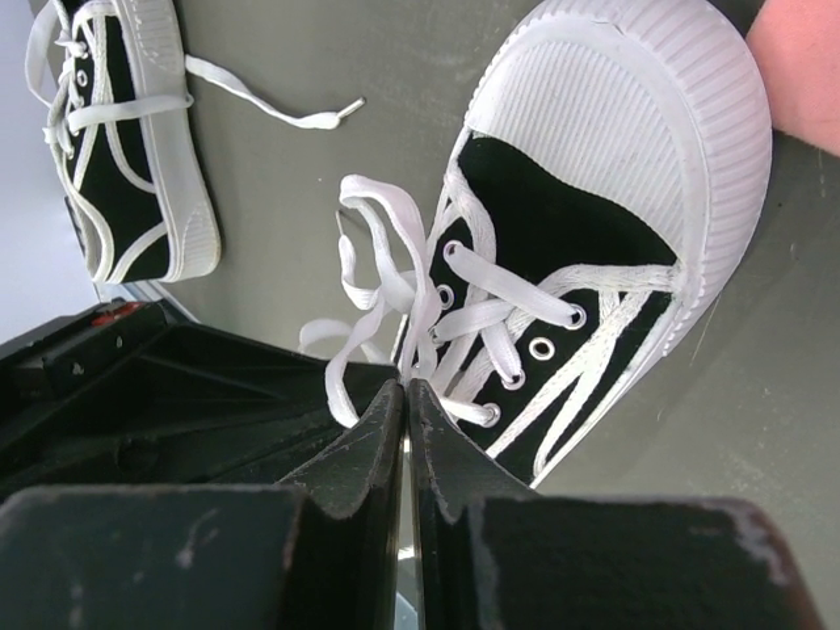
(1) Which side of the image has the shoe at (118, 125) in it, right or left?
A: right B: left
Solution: B
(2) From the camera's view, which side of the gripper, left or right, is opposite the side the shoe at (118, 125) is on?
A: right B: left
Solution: A
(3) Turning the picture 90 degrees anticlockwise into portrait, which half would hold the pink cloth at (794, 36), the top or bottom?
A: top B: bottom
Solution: A
